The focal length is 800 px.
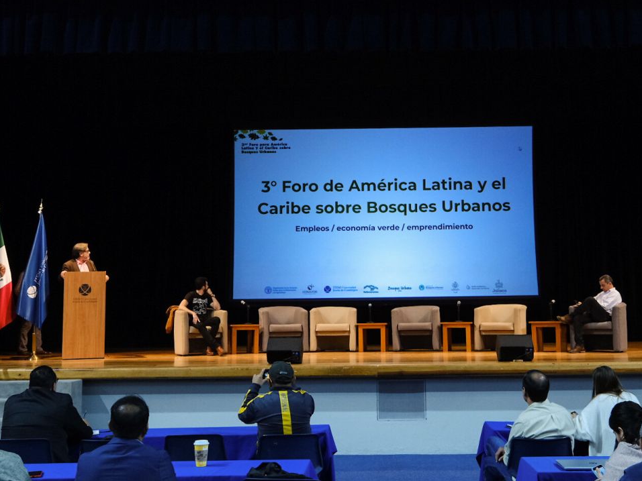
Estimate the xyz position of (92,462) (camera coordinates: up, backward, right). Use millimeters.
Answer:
(-798, -2869, -821)

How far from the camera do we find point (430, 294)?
32.5 ft

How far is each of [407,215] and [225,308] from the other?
2.62 metres

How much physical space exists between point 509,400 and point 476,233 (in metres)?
3.38

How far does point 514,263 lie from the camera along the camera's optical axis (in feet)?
32.2

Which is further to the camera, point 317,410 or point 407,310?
point 407,310

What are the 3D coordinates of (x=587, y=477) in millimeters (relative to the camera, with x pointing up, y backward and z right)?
(-1004, -3373, 1124)

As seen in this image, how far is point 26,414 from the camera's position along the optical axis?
436 centimetres

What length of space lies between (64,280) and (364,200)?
12.9ft

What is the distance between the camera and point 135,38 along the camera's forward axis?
336 inches

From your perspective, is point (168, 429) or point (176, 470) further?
point (168, 429)

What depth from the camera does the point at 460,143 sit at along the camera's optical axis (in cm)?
998

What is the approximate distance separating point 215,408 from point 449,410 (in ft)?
6.58

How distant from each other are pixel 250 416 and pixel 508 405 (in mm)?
3133

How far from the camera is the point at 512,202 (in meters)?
9.89

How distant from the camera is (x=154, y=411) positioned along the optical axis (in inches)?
271

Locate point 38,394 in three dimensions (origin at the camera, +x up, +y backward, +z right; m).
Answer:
(-0.85, -4.40, -1.55)

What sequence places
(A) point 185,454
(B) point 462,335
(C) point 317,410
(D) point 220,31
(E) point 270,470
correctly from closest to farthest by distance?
1. (E) point 270,470
2. (A) point 185,454
3. (C) point 317,410
4. (D) point 220,31
5. (B) point 462,335

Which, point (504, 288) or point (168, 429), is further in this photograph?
point (504, 288)

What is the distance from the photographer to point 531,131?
989cm

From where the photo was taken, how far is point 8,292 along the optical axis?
814 centimetres

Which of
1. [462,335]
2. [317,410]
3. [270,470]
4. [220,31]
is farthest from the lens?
[462,335]

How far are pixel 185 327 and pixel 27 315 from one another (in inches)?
64.7
